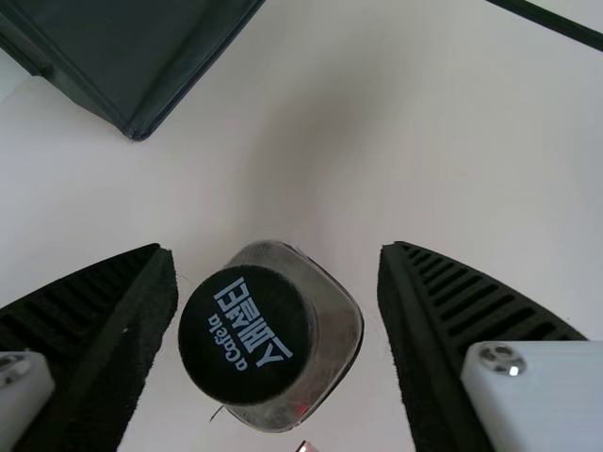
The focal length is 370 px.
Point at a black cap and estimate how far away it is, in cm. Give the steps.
Location: (246, 331)
Edge pixels: (207, 279), (282, 391)
Size in pixels = sqrt((282 - 207)**2 + (391 - 279)**2) = 135 px
Physical size ~ 3.8 cm
Depth = focal length * physical size / size in pixels = 370 * 3.8 / 135 = 10.4 cm
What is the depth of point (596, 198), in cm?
26.8
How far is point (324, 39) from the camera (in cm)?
31.8
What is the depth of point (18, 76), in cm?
32.1
